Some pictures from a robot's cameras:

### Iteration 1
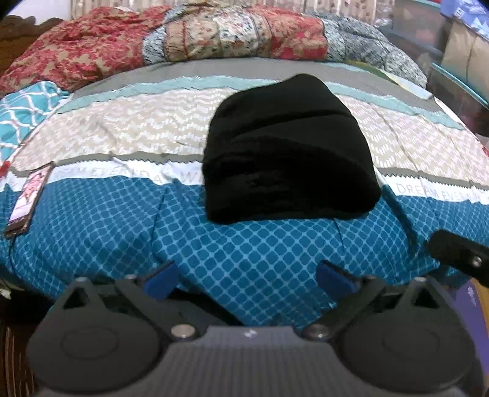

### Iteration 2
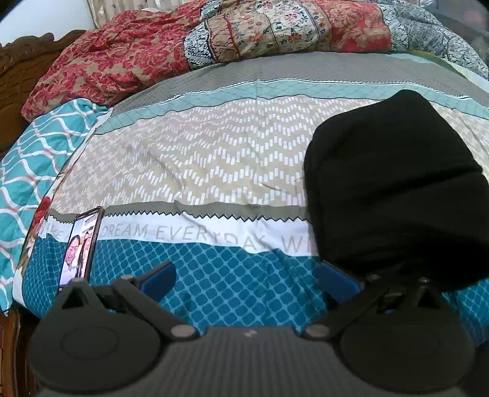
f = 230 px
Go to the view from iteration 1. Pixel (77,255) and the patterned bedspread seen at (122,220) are 7 centimeters apart.
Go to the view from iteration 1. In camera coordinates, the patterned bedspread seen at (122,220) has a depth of 21 centimeters.
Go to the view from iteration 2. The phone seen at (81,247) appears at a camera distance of 27 centimeters.
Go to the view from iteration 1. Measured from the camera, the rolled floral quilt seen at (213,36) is 57 centimeters away.
